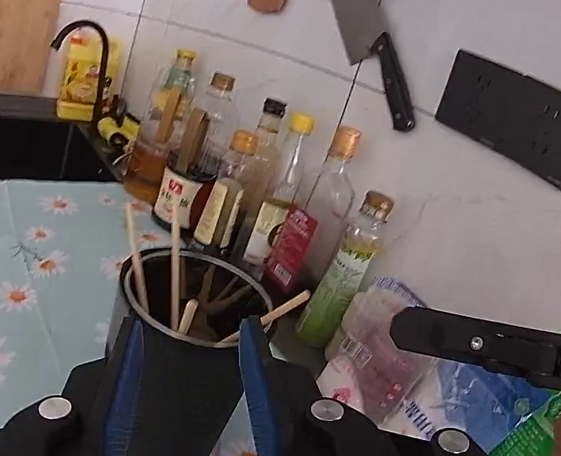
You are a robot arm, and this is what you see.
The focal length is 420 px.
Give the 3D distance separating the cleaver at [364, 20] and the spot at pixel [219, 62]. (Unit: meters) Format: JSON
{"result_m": 0.350}
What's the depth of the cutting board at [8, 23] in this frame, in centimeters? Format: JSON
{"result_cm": 81.3}
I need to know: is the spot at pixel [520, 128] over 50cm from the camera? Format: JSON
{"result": false}
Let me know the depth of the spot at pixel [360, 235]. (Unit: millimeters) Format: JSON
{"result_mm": 487}
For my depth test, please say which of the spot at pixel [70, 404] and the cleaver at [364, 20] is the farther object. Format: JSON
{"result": "cleaver at [364, 20]"}
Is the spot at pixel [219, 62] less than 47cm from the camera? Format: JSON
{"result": false}
